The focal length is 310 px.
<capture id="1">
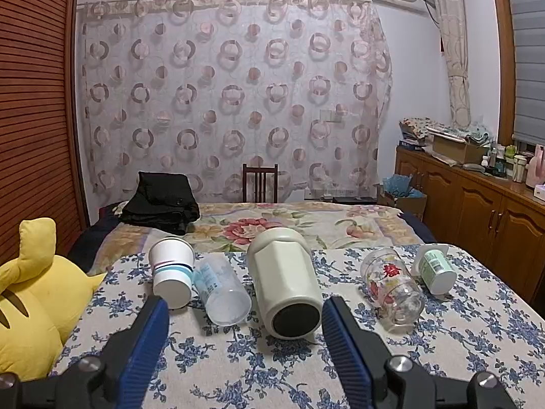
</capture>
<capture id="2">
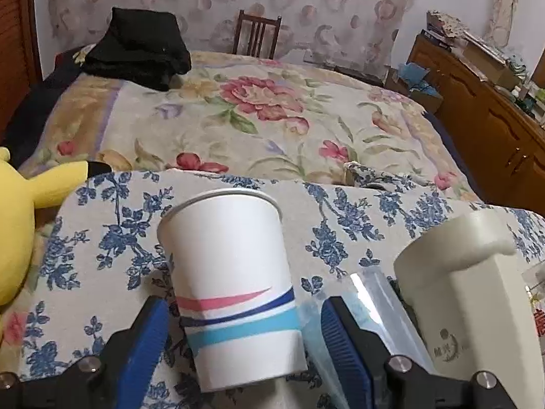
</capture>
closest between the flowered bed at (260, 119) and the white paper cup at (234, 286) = white paper cup
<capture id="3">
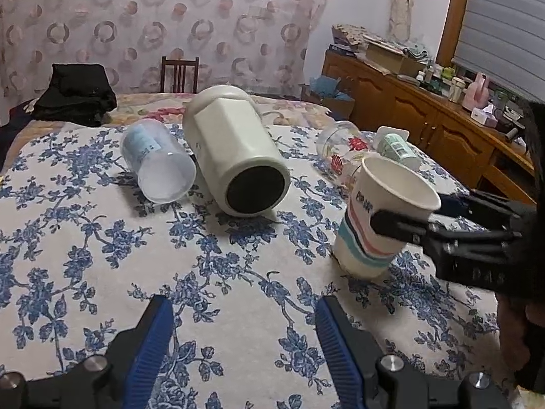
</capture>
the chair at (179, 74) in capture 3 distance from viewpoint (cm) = 190.6
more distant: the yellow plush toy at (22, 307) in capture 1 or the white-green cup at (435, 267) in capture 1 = yellow plush toy
